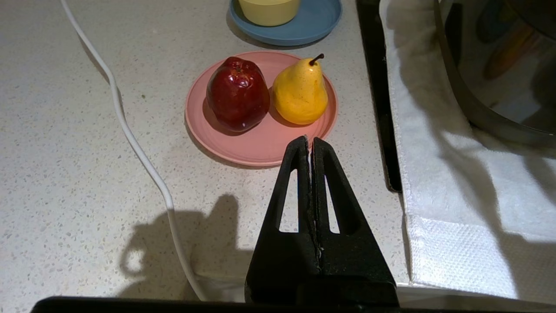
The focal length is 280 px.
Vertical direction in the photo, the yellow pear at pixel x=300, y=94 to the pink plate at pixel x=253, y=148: down.
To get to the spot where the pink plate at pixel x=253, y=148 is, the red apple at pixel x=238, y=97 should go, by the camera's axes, 1 in right, 2 in down and 2 in forward.
